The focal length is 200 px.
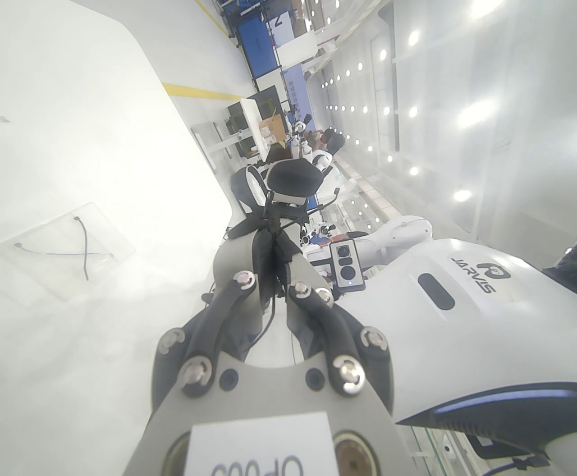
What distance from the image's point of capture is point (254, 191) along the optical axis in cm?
233.3

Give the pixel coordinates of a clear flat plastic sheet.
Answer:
(106, 224)

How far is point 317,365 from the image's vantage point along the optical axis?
0.065m

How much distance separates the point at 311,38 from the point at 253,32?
1693 mm

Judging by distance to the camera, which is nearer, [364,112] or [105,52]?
[105,52]

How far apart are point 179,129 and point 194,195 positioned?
22.8cm

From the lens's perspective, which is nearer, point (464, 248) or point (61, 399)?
point (61, 399)

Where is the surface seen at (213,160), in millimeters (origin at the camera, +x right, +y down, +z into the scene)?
(-686, -810, 2147)

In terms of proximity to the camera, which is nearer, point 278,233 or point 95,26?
point 278,233

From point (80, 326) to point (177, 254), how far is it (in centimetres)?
22.1

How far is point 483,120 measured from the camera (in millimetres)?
3395

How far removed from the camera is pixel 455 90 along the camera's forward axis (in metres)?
3.650

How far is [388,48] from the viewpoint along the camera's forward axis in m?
4.672

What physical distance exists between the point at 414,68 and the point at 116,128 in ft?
19.683

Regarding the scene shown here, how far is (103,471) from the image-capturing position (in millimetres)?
245

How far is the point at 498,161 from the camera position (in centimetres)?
335.7

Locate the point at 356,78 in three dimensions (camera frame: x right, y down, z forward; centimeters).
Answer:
(230.7, -461.8, 588.6)

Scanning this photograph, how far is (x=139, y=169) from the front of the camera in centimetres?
44.0
